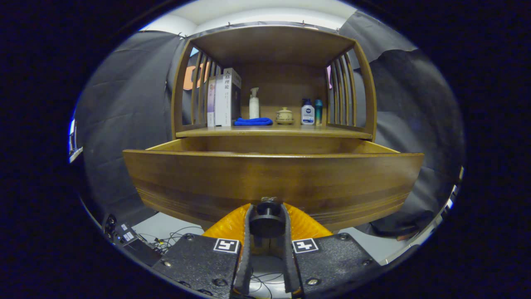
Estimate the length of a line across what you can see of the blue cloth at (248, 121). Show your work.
Real span ≈ 14.4 cm
Edge pixels: (235, 121), (272, 121)
Span in the image = 272 - 235 = 37 px
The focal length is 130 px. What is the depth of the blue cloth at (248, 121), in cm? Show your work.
Distance from the camera = focal length · real span / span in the image = 130 · 14.4 / 37 = 50.6 cm
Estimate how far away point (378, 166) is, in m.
0.14
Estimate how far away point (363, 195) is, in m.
0.15
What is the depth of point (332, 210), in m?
0.15
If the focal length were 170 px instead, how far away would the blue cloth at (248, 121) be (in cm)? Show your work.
Distance from the camera = focal length · real span / span in the image = 170 · 14.4 / 37 = 66.2 cm
